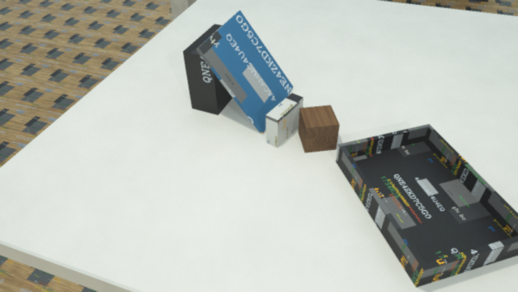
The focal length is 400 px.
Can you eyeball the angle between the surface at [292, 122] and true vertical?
0 degrees.

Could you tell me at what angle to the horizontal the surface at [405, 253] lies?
90 degrees.

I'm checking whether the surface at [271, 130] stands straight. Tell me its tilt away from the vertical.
0 degrees.

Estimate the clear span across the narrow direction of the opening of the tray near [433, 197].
0.10 m.

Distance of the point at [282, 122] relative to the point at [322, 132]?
0.04 m.

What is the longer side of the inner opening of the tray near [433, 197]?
0.14 m.

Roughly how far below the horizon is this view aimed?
42 degrees.

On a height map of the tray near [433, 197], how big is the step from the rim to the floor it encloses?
0.02 m.

